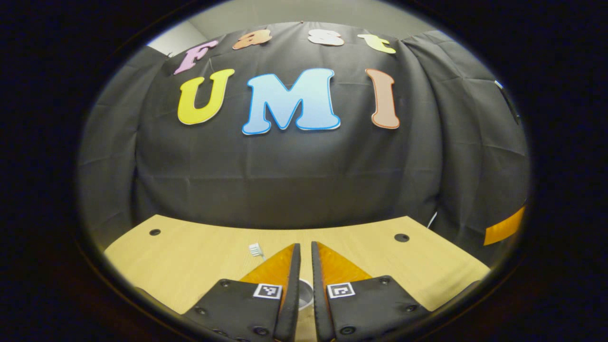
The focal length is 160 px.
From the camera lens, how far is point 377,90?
562 mm

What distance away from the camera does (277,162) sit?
1.948 feet

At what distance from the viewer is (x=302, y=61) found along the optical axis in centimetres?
56.9

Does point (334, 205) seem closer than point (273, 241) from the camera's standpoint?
No

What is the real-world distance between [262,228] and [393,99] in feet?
3.13

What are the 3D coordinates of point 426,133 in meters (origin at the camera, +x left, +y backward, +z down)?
(-0.679, -0.603, -0.248)

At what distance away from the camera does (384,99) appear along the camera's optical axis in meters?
0.57

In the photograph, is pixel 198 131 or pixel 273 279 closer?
pixel 273 279

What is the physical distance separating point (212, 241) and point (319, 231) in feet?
1.32

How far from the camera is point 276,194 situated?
0.60 meters

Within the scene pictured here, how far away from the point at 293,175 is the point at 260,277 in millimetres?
532

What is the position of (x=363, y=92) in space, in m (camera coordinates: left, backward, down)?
(-0.274, -0.563, -0.423)

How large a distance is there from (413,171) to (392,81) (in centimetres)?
56.3

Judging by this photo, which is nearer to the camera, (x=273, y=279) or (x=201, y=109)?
(x=273, y=279)

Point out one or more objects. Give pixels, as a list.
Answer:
- white toothbrush (255, 249)
- pale cup (304, 290)

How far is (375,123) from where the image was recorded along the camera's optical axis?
580mm

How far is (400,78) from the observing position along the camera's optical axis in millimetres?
571

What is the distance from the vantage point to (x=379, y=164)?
0.61 metres
